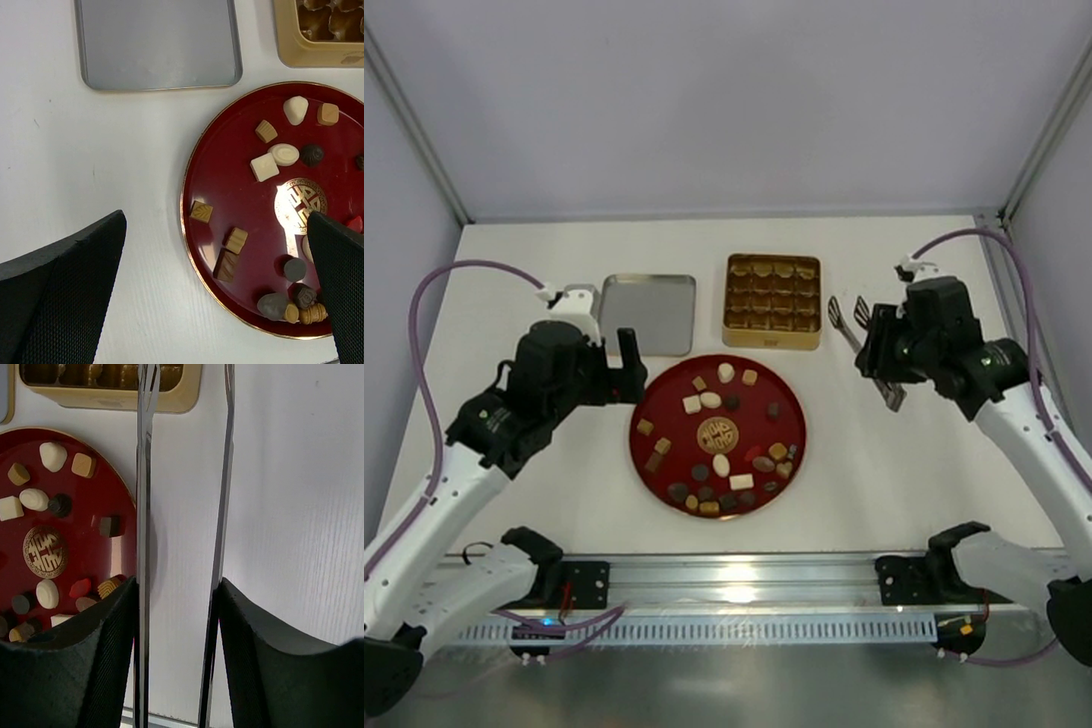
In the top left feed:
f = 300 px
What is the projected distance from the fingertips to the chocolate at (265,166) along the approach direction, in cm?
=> 15.4 centimetres
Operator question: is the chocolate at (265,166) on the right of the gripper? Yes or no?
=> Yes
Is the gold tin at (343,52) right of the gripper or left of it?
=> Right
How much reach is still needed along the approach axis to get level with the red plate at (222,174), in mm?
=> 152 millimetres
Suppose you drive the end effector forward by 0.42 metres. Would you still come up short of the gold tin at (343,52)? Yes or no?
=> No
